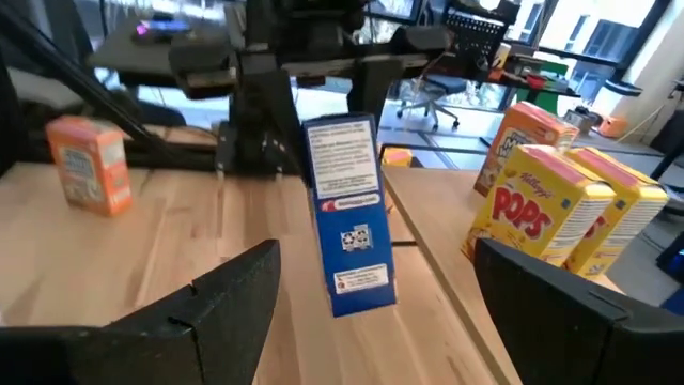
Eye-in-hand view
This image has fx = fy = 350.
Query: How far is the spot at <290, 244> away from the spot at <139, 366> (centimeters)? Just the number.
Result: 49.0
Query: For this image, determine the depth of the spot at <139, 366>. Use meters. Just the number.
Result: 0.047
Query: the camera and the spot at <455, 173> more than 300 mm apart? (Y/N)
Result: Y.
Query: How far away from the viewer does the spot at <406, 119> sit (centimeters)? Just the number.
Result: 342.9
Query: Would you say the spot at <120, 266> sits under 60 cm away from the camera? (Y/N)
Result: Y.
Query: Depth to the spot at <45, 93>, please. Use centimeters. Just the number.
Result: 88.2
